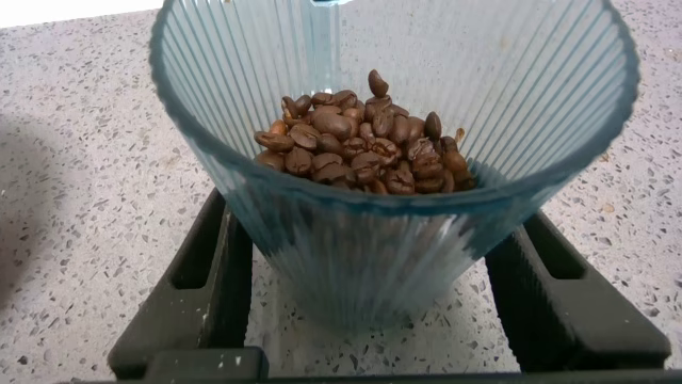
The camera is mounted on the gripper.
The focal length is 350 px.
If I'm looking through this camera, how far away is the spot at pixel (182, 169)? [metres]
roughly 0.181 m
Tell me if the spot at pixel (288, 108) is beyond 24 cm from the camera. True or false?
false
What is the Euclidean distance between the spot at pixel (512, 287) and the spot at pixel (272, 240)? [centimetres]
roughly 6.1 cm
